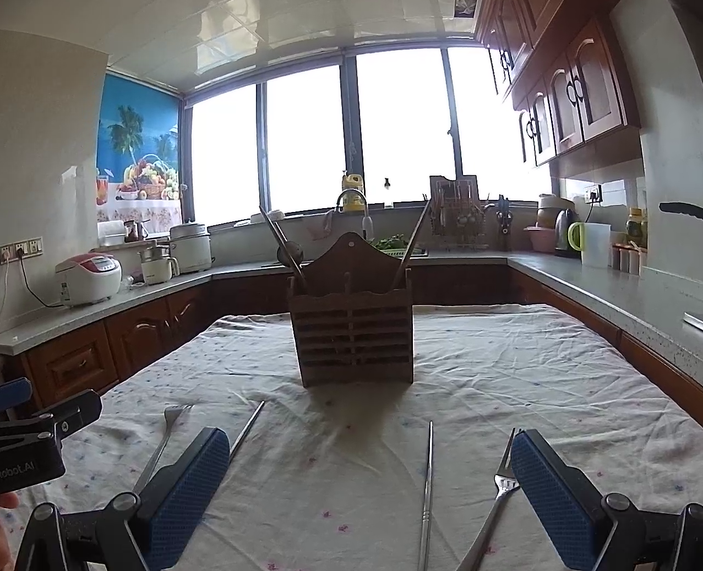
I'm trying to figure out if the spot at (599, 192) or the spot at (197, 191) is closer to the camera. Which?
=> the spot at (599, 192)
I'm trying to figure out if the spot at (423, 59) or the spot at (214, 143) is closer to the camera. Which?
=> the spot at (423, 59)
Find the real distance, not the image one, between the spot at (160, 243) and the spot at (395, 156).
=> 1.59 m
